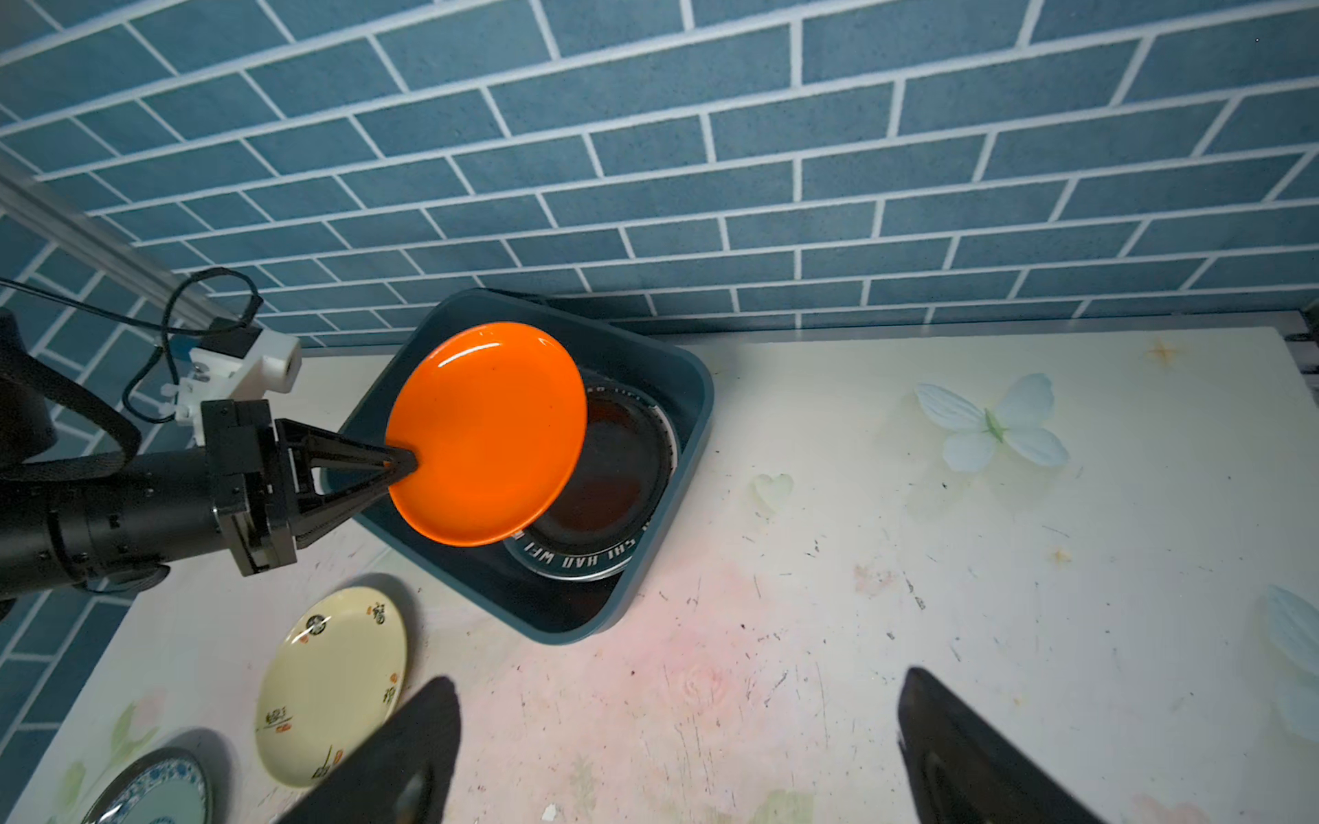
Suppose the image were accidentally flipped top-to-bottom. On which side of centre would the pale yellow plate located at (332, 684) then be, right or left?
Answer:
left
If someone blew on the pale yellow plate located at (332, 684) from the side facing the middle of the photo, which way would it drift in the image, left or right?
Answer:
left
